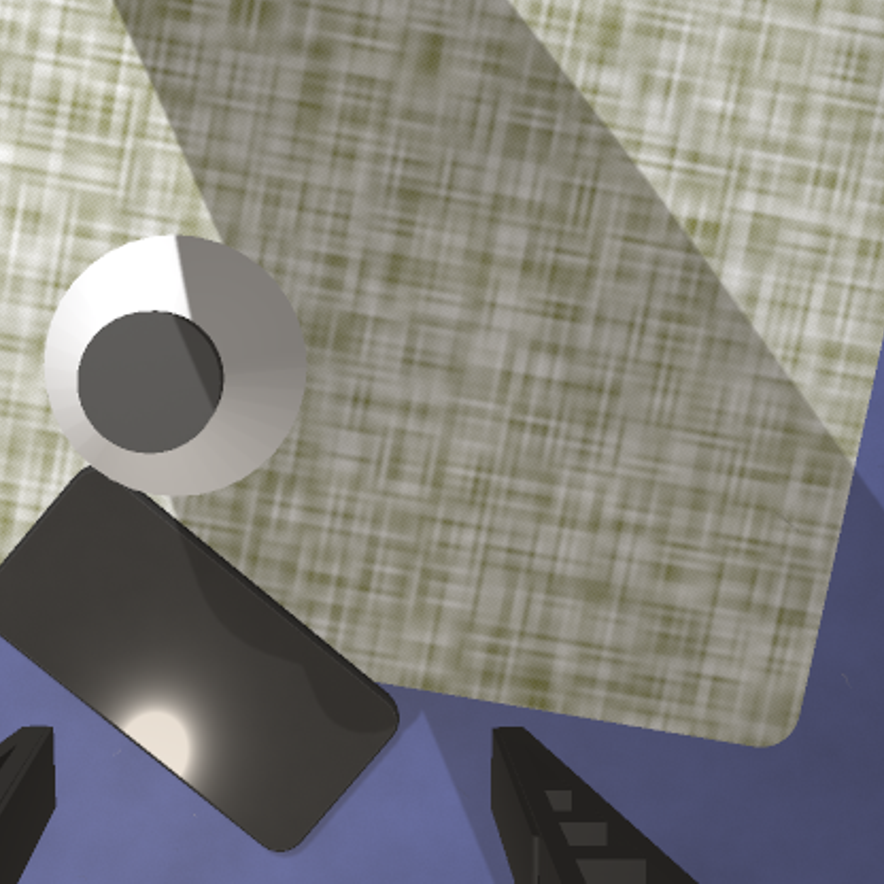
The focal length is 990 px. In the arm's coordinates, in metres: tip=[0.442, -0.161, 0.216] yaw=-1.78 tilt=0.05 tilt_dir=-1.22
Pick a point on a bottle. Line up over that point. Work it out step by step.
Bottle: at (175, 366)
Spot straight below the gripper: (277, 496)
Gap right in the image ≈ -0.020 m
Gap up in the image ≈ 0.062 m
Image right, in the arm's axes = (cos(yaw), sin(yaw)) = (cos(-1.78), sin(-1.78)) = (-0.208, -0.978)
Image up, in the arm's axes = (-sin(yaw), cos(yaw)) = (0.978, -0.208)
Move = gap right × image right + gap up × image up = -0.020 × (-0.208, -0.978) + 0.062 × (0.978, -0.208) = (0.065, 0.007) m
Target = tip + move = (0.442, -0.161) + (0.065, 0.007) = (0.507, -0.154) m
Distance to move = √(0.065² + 0.007²) = 0.065 m
Already lined up (within 0.02 m)? 0.065 ≥ 0.02, so no
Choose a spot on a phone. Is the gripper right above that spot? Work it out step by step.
Phone: at (188, 659)
Spot straight below the gripper: (277, 496)
Gap right in the image ≈ -0.035 m
Gap up in the image ≈ -0.062 m
Image right, in the arm's axes = (cos(yaw), sin(yaw)) = (cos(-1.78), sin(-1.78)) = (-0.208, -0.978)
Image up, in the arm's axes = (-sin(yaw), cos(yaw)) = (0.978, -0.208)
Move = gap right × image right + gap up × image up = -0.035 × (-0.208, -0.978) + (-0.062) × (0.978, -0.208) = (-0.053, 0.047) m
Target = tip + move = (0.442, -0.161) + (-0.053, 0.047) = (0.389, -0.114) m
Distance to move = √((-0.053)² + 0.047²) = 0.071 m
Lined up (within 0.02 m)? 0.071 ≥ 0.02, so no
